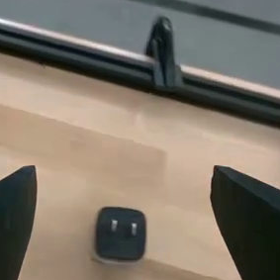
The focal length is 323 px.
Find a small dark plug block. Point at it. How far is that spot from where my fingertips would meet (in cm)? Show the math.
Where the fingertips would meet: pixel (129, 183), depth ~ 10.9 cm
Small dark plug block: pixel (121, 233), depth ~ 19.6 cm
Forward = object depth - fingertip depth = 19.6 - 10.9 = 8.7 cm
Right of the fingertips ~ 0.3 cm
Down from the fingertips ~ 4.6 cm
Straight-line distance = sqrt(forward**2 + right**2 + down**2) = sqrt(8.7**2 + 0.3**2 + 4.6**2) = 9.8 cm
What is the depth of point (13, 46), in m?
0.304
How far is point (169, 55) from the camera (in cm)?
28.6
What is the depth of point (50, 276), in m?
0.223
